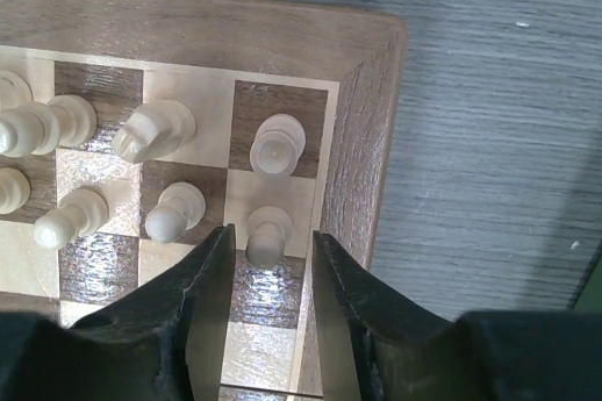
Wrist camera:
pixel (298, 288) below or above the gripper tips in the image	Below.
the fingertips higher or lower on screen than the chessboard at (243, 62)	Lower.
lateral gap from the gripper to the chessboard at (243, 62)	9 millimeters to the left.
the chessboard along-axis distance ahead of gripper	43 millimeters.
